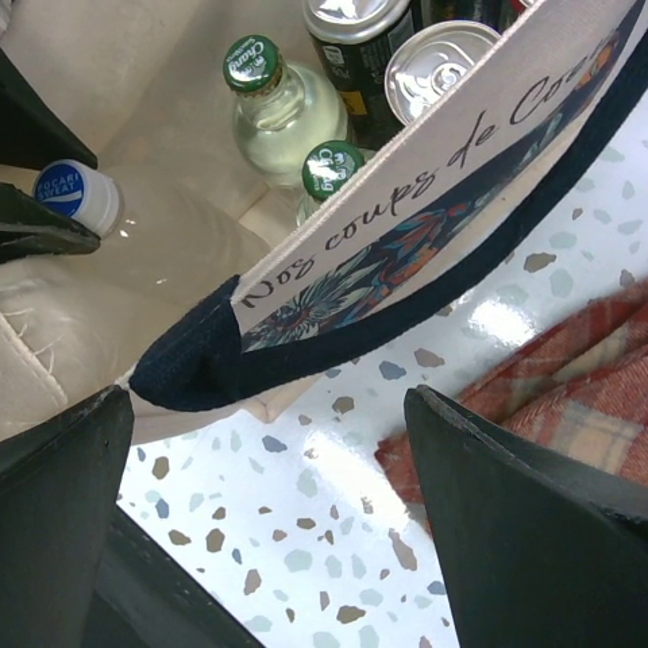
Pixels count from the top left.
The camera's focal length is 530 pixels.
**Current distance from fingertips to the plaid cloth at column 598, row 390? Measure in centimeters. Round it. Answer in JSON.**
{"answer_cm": 23}

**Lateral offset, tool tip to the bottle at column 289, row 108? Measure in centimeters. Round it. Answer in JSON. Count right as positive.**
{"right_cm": 1}

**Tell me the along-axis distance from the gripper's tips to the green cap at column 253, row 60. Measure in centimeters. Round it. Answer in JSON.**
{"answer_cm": 17}

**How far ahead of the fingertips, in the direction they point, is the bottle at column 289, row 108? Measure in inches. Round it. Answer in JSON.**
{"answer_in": 7}

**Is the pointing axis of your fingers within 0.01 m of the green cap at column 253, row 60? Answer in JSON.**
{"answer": false}

